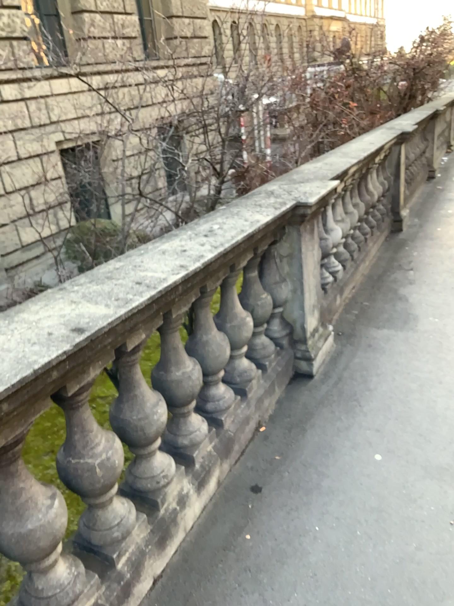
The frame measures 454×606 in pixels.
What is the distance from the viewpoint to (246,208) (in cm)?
236

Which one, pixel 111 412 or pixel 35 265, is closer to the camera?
pixel 111 412

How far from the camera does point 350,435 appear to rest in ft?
7.93

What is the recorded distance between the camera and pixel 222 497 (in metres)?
2.12

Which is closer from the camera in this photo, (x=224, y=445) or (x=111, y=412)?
(x=111, y=412)

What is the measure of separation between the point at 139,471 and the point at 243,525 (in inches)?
20.1

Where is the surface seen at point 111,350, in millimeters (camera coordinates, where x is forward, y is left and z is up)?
(1426, 323, -152)

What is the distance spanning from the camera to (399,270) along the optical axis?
14.5ft

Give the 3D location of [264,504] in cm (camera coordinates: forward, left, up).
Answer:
(206, -16, -84)

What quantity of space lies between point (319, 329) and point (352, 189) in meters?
1.68

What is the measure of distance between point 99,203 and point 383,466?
2.05m

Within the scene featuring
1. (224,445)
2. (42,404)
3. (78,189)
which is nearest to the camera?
(42,404)

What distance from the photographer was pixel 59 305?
1.39 m

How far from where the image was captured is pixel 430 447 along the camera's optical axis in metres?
2.31

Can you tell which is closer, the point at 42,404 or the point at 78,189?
the point at 42,404

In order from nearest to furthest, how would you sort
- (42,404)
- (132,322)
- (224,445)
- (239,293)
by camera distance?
(42,404) → (132,322) → (224,445) → (239,293)

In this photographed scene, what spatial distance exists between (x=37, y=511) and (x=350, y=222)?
11.2 feet

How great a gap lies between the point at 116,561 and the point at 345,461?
3.61 feet

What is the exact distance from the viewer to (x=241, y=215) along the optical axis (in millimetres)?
2250

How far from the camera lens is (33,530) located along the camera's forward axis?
1298mm

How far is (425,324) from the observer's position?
3.40m

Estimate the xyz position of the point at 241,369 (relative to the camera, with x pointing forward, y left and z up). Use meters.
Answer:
(2.46, -0.07, -0.35)

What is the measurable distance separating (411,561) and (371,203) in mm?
3578
